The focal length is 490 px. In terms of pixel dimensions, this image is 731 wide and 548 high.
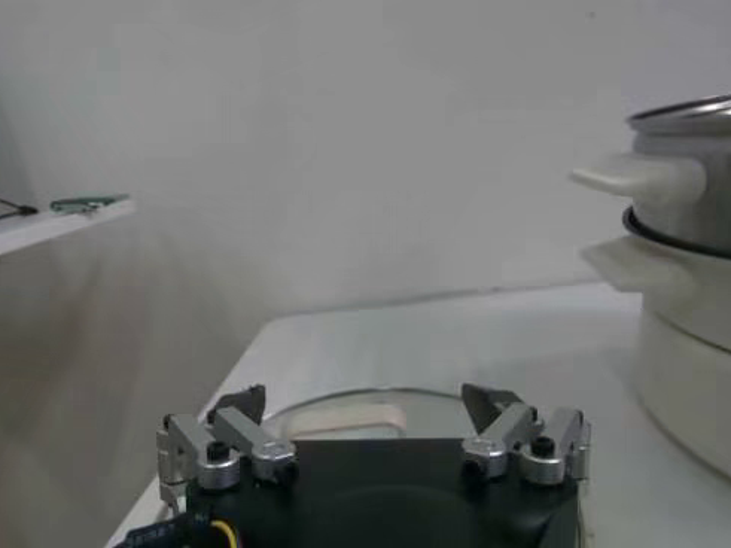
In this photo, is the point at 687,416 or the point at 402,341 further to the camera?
the point at 402,341

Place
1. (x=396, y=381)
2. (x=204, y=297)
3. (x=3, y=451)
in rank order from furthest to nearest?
(x=3, y=451) → (x=204, y=297) → (x=396, y=381)

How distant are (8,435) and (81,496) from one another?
0.558 ft

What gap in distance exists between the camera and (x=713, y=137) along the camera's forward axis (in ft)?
0.85

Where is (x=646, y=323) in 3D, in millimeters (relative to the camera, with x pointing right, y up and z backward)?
(201, -36, -359)

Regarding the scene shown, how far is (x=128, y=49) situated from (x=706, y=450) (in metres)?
0.75

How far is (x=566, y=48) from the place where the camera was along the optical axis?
23.23 inches

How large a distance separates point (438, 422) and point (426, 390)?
1.88 inches

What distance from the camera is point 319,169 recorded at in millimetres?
659

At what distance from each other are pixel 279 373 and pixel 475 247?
1.028 ft

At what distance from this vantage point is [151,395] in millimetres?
780

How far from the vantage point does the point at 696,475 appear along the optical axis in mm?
316

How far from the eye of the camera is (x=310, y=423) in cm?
31.3

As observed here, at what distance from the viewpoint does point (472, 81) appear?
61.0 centimetres

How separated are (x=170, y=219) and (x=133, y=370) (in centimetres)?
26.2

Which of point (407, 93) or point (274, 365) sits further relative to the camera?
point (407, 93)

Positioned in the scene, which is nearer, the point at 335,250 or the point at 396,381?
the point at 396,381

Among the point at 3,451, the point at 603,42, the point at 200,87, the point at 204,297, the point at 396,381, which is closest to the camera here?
the point at 396,381

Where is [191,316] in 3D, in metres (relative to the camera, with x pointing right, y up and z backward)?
(-0.267, -0.065, -0.735)

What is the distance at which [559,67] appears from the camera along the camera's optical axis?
1.958ft

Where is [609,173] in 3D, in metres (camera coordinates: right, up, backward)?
(0.148, 0.061, -0.306)

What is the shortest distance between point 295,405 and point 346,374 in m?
0.07

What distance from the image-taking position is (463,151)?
0.64m
